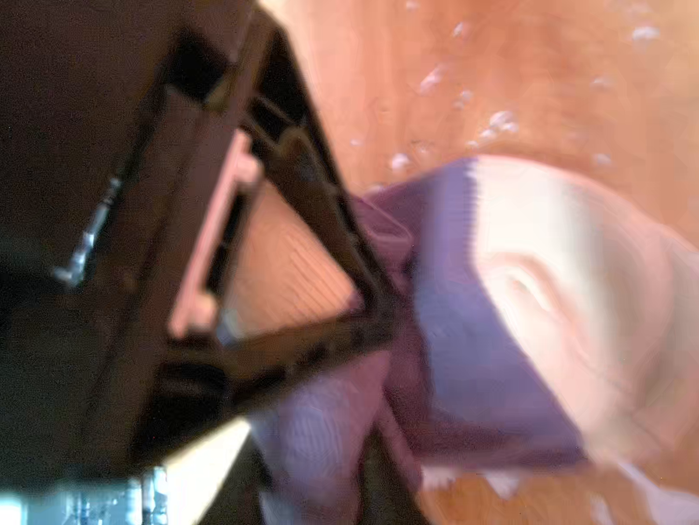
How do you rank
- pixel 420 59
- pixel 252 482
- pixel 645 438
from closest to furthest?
1. pixel 252 482
2. pixel 645 438
3. pixel 420 59

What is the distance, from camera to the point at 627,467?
9.3 cm

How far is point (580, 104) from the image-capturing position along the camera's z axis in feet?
0.336

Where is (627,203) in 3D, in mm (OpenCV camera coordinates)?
(80, -16, 97)

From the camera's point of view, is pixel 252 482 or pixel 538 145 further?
pixel 538 145

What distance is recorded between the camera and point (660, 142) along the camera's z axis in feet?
0.318

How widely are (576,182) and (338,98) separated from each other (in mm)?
88

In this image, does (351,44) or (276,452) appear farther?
(351,44)

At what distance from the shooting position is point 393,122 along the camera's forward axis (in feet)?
0.385

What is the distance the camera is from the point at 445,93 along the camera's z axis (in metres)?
0.113

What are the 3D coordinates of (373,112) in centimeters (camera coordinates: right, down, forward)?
(0.9, -5.7, 12.0)

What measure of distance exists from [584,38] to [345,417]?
130mm

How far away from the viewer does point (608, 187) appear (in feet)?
0.324

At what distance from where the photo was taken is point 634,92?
0.326 feet

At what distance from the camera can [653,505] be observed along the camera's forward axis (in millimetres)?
92

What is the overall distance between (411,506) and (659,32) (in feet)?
0.458

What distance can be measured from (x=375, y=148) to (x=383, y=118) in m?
0.012

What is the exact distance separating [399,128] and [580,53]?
0.058 m

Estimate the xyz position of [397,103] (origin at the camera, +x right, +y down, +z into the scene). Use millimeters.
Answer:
(18, -58, 118)

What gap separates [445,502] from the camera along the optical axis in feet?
0.339

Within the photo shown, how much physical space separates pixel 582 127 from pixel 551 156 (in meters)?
0.011

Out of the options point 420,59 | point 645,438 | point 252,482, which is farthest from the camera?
point 420,59

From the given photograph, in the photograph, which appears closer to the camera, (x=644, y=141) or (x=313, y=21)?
(x=644, y=141)
